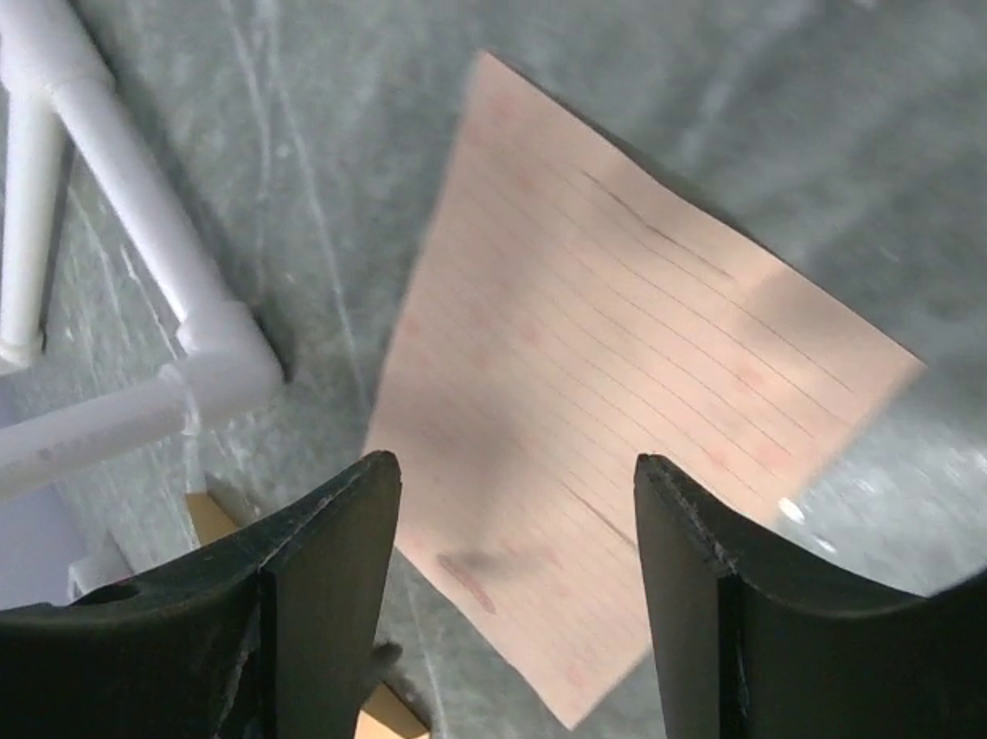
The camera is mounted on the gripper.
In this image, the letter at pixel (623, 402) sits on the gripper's right.
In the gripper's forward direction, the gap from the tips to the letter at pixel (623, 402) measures 4.5 cm.
